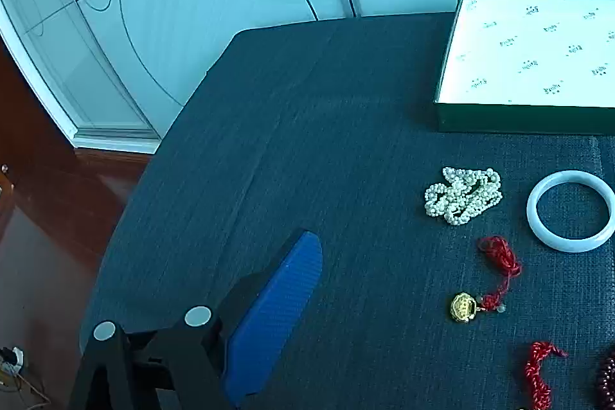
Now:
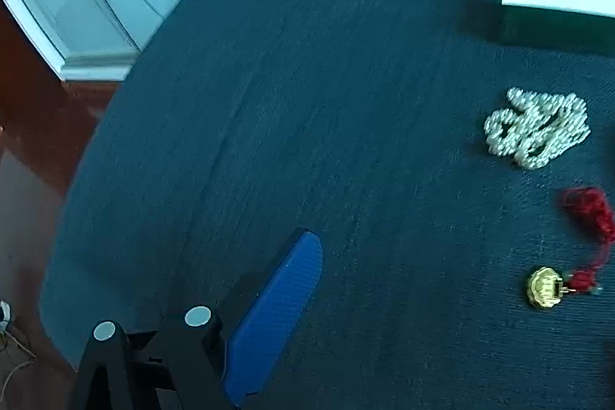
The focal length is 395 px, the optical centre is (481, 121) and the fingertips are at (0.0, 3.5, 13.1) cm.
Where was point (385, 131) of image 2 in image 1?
[356, 199]
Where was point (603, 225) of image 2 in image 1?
[506, 263]
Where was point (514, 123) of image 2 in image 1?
[445, 193]
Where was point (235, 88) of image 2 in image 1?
[246, 166]
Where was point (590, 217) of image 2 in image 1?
[496, 258]
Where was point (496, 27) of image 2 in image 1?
[436, 119]
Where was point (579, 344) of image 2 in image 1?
[490, 348]
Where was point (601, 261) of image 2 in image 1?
[504, 288]
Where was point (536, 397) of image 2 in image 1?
[458, 387]
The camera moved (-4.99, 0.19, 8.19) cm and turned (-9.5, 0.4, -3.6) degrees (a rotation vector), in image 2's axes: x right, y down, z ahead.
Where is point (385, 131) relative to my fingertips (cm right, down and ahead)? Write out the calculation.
In image 1: (356, 199)
Lens distortion: too large to triangulate
Estimated depth ≈ 22.7 cm
Right of the camera = (x - centre x) × depth / focal length = (385 - 481) × 22.7 / 395 = -5.5 cm
Down from the camera = (y - centre y) × depth / focal length = (131 - 121) × 22.7 / 395 = 0.6 cm
Offset = (right, down, depth) - fingertips = (-5.5, 0.6, 22.7) - (0.0, 3.5, 13.1) = (-5.5, -2.9, 9.6) cm
Between the fingers? no
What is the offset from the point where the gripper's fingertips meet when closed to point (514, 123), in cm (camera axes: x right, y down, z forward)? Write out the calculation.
In image 1: (445, 193)
Lens distortion: small
Without the rotation = (445, 193) rotated by (9.5, -0.4, 3.6) degrees = (440, 124)
Parallax in x = 440 - 514 = -74 px
Pixels from centre = 440 - 481 = -41 px
Depth = (focal length × move right - pixels from centre × move ahead) / parallax = (395 × (-4.99) - (-41) × 8.19) / (-74) = (-1971.05 - (-335.79)) / (-74) = -1635.26 / (-74) = 22.1 cm
Right of the camera = (x - centre x) × depth / focal length = (514 - 481) × 22.1 / 395 = 1.8 cm
Down from the camera = (y - centre y) × depth / focal length = (123 - 121) × 22.1 / 395 = 0.1 cm
Offset = (right, down, depth) - fingertips = (1.8, 0.1, 22.1) - (0.0, 3.5, 13.1) = (1.8, -3.4, 9.0) cm
Between the fingers? no
